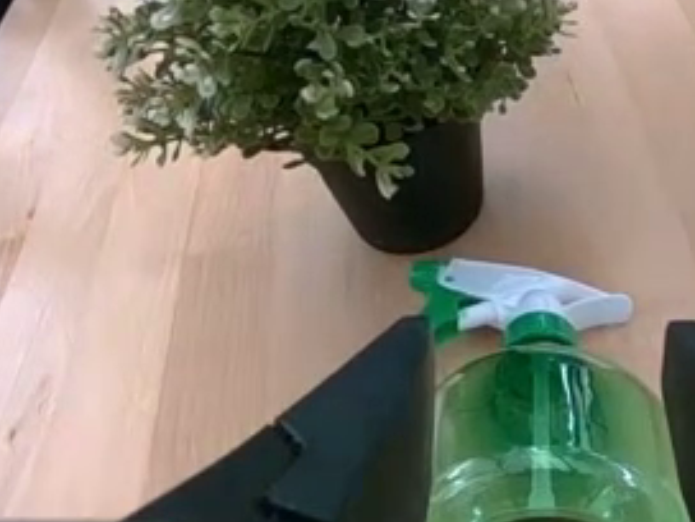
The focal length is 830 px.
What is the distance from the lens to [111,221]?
45.6 centimetres

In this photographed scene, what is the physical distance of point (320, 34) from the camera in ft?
0.800

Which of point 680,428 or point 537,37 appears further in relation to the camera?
point 537,37

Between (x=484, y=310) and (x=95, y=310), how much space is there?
0.629ft

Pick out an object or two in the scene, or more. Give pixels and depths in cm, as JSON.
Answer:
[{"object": "green spray bottle", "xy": [545, 477], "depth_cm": 20.1}]

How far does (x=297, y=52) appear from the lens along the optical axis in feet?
0.836

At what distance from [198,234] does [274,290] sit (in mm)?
63

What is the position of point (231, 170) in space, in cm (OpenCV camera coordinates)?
(-6.0, -4.9, 45.7)

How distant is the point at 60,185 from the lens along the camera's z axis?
0.490 m

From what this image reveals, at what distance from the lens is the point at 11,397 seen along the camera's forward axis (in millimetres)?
394

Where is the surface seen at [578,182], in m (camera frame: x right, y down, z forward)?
(0.109, -0.037, 0.378)

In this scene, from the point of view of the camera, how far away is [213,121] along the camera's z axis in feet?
0.907

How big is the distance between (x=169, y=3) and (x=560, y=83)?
0.243 m

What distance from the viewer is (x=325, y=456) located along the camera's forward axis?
0.234 ft

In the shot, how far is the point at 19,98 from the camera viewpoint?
568mm

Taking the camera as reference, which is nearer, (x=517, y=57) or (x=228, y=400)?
(x=517, y=57)

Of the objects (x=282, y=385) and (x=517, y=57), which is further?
(x=282, y=385)
